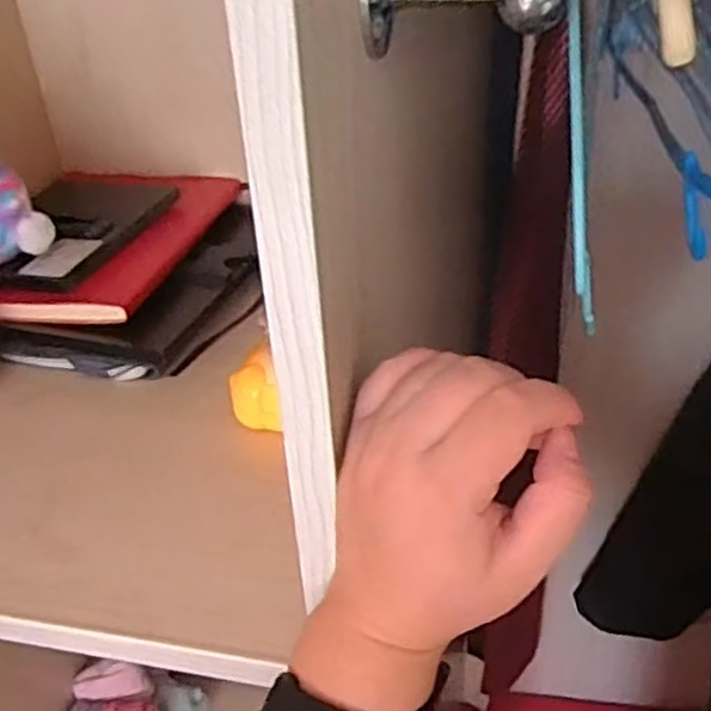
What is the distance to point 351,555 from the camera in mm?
310

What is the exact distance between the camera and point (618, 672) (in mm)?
969

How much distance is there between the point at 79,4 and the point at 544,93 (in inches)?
16.76

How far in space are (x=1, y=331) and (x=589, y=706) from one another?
824 mm

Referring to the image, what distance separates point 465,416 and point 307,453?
0.065 meters

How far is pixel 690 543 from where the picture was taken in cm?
81.2

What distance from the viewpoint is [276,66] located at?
0.244 m

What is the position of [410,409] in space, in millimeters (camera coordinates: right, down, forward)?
(20, 21, 289)

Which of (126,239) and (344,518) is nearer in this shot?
(344,518)

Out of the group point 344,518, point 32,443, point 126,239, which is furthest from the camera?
point 126,239

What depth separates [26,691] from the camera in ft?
2.844

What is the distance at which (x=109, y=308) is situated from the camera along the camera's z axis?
0.623 m

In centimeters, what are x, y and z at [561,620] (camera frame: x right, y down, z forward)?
(26.5, 34.3, 101.4)

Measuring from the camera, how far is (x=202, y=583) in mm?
440

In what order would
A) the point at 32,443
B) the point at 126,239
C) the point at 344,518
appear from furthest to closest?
the point at 126,239, the point at 32,443, the point at 344,518

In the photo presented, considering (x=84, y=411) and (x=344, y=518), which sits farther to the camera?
(x=84, y=411)

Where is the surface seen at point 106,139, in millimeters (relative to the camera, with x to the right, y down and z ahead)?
(-235, -196, 851)

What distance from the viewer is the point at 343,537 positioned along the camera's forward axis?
315 mm

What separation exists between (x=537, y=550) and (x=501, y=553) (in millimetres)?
13

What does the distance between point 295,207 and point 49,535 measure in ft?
1.031

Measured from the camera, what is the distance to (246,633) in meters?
0.409

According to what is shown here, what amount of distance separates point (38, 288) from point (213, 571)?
0.992 feet
